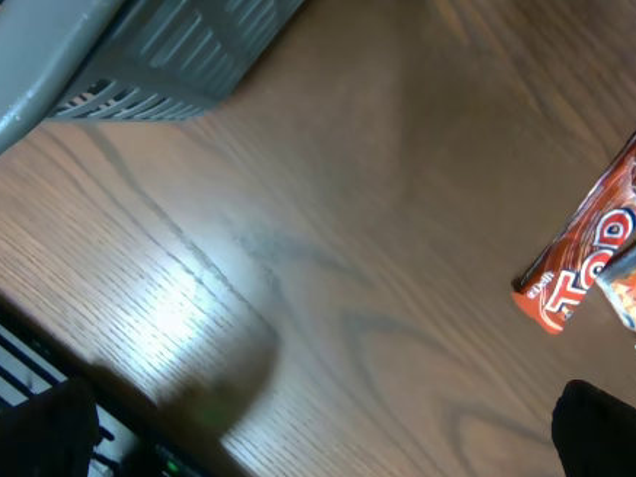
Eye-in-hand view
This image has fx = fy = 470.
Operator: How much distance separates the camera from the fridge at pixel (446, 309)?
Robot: not visible
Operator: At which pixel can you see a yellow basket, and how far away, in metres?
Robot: not in frame
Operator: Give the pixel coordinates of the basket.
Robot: (73, 50)
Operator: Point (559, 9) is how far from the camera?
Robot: 0.343 m
